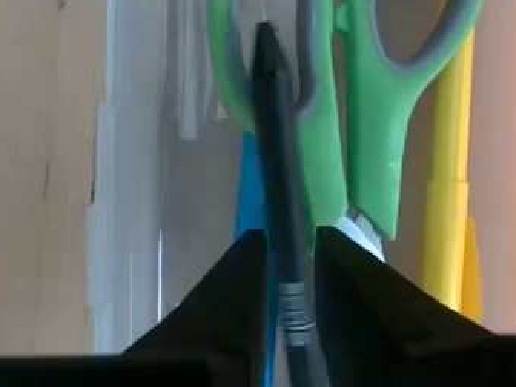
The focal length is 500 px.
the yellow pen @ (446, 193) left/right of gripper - right
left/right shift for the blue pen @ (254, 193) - 7 mm to the left
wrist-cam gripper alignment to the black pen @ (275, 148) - 2 mm to the left; 19 mm up
